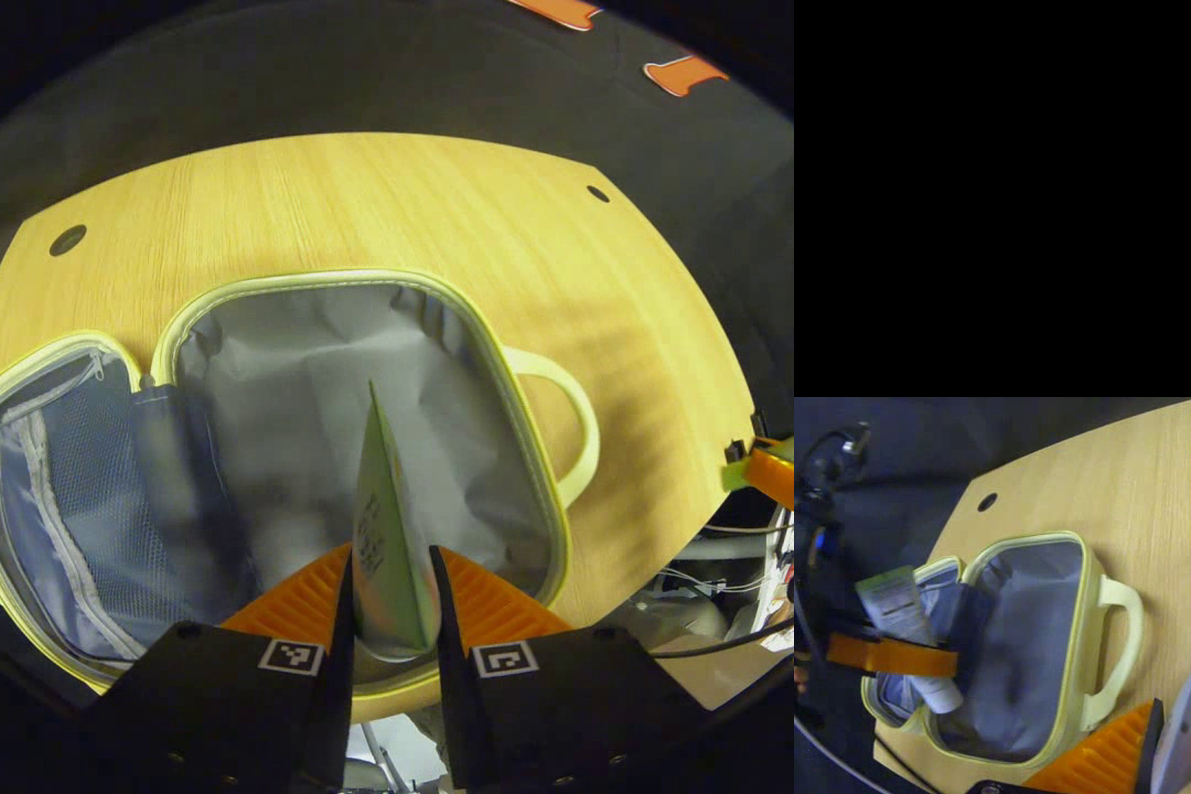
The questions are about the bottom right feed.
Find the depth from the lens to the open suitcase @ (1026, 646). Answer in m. 0.447
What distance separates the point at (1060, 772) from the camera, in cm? 9.7
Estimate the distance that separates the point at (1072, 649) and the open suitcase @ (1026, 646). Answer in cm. 14.4
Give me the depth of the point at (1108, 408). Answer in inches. 21.7
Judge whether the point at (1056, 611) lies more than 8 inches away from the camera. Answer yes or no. yes
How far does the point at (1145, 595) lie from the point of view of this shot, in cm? 36.5
